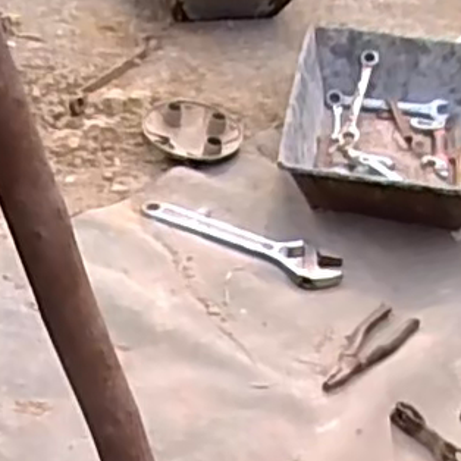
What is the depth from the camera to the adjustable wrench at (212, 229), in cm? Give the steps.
Edge pixels: (152, 200), (338, 284)
Physical size across the view: about 27.3 cm
Size in the image = sqrt((338 - 152)^2 + (284 - 200)^2) = 204 px
Focal length: about 870 px
Distance from the camera = focal length * physical size / size in the image = 870 * 27.3 / 204 = 116.4 cm
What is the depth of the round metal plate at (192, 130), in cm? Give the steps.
Edge pixels: (143, 119), (241, 144)
Physical size across the view: about 15.9 cm
Size in the image = sqrt((241 - 143)^2 + (144 - 119)^2) = 101 px
Distance from the camera = focal length * physical size / size in the image = 870 * 15.9 / 101 = 137.0 cm
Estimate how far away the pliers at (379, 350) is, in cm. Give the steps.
Edge pixels: (327, 393), (411, 316)
Physical size across the view: about 13.2 cm
Size in the image = sqrt((411 - 327)^2 + (393 - 316)^2) = 114 px
Distance from the camera = focal length * physical size / size in the image = 870 * 13.2 / 114 = 100.7 cm
